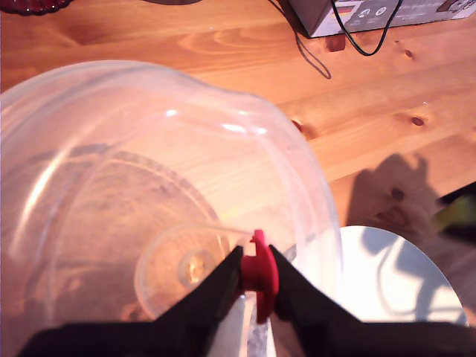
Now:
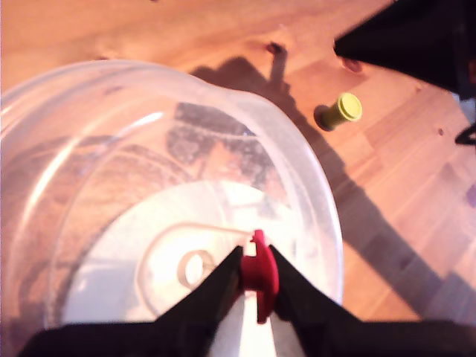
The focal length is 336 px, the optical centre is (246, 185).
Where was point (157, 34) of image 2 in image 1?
[329, 104]
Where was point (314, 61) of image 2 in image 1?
[451, 134]
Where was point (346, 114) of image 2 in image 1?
out of view
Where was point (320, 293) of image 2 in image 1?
on the gripper
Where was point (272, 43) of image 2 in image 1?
[416, 117]
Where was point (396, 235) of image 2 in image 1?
out of view
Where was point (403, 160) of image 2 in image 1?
out of view
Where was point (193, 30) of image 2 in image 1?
[355, 102]
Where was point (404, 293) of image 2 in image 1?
out of view
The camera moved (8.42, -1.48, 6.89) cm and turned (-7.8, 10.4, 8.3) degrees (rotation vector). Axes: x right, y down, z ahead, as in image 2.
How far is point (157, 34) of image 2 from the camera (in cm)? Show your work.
Same point in image 1: (329, 104)
Lens distortion: small
Without the rotation = (329, 104) rotated by (7.8, -10.4, -8.3) degrees = (253, 49)
Disparity in x = 253 − 157 = 96 px
Pixels from centre = 253 − 246 = 7 px
Depth = (focal length × move right − pixels from centre × move ahead) ÷ disparity = (336 × 8.42 − 7 × 6.89) ÷ 96 = (2829.12 − 48.23) ÷ 96 = 2780.89 ÷ 96 = 29.0 cm
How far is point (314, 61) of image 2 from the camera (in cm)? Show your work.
Same point in image 1: (451, 134)
Lens distortion: small
Without the rotation = (451, 134) rotated by (7.8, -10.4, -8.3) degrees = (368, 69)
Disparity in x = 368 − 314 = 54 px
Pixels from centre = 368 − 246 = 122 px
Depth = (focal length × move right − pixels from centre × move ahead) ÷ disparity = (336 × 8.42 − 122 × 6.89) ÷ 54 = (2829.12 − 840.58) ÷ 54 = 1988.54 ÷ 54 = 36.8 cm
